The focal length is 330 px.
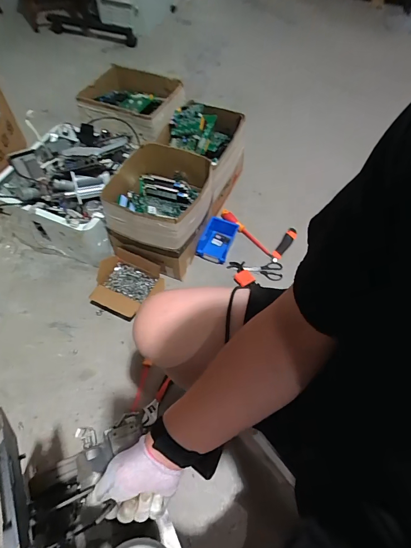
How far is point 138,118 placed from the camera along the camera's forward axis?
3.348 feet

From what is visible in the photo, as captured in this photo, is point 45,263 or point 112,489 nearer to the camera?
point 112,489

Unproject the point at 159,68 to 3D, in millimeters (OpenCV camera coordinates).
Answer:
(-251, -1123, 1789)

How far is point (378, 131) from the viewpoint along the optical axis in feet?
7.40

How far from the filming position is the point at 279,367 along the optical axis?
39.5 cm

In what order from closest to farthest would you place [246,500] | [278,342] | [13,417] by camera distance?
[278,342] → [246,500] → [13,417]

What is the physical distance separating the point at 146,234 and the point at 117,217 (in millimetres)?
96

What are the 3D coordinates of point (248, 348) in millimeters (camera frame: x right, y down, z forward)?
(54, 93, 408)

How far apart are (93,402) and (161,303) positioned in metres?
0.54

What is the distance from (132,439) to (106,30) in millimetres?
1833

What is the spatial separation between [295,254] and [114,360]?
680 mm

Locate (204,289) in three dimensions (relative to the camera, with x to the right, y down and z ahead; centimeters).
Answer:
(-0.1, 2.5, 52.2)

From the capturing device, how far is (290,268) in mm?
1101

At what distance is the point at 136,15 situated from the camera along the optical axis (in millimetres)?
1728

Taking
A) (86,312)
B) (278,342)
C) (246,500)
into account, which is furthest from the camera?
(86,312)

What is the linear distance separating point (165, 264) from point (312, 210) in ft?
4.80

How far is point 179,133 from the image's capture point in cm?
107.9

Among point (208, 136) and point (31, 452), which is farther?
point (208, 136)

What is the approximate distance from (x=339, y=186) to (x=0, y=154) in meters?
1.94

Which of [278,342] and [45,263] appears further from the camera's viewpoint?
[45,263]

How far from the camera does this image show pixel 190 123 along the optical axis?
105.5cm

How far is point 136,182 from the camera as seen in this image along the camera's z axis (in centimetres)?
103.7

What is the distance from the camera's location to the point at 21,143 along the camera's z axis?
1.18 meters
